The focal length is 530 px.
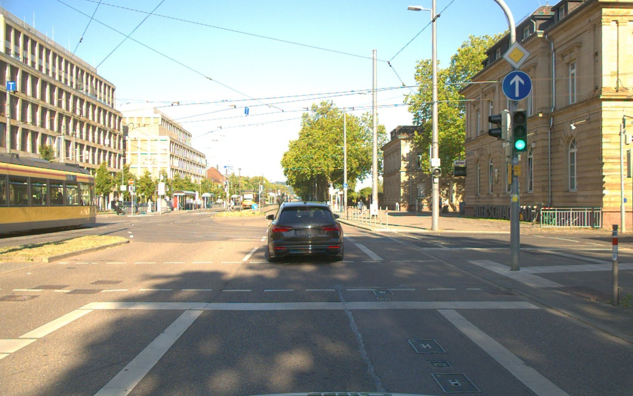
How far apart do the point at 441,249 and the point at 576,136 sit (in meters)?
16.0

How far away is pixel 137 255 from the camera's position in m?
14.6

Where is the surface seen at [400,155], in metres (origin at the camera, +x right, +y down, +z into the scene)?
(10.86, -5.21, 73.47)

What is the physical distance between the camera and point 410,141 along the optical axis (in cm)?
7323

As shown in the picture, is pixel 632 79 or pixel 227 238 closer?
pixel 227 238

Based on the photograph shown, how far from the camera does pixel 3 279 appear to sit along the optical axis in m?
10.3

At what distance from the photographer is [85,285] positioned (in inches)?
373

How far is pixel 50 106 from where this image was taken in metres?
79.6

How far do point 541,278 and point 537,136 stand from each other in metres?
22.9

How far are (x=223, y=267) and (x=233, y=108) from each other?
11812 mm

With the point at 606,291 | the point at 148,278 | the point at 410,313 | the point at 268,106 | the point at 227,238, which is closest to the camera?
the point at 410,313

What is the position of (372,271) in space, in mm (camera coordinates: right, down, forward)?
(1063, 1534, 11153)

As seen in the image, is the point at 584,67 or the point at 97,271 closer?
the point at 97,271

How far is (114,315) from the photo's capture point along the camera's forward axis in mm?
6961

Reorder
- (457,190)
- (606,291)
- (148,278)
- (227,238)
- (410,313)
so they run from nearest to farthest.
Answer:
(410,313) < (606,291) < (148,278) < (227,238) < (457,190)

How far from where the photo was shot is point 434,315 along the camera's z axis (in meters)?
6.98

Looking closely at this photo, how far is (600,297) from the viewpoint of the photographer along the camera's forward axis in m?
8.15

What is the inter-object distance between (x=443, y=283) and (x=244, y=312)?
397cm

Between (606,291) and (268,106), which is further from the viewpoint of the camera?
(268,106)

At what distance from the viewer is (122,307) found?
7539 mm

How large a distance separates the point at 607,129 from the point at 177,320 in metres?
24.3

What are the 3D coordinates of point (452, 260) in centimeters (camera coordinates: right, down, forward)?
(318, 152, 1297)

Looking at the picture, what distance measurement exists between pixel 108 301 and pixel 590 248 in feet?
42.6
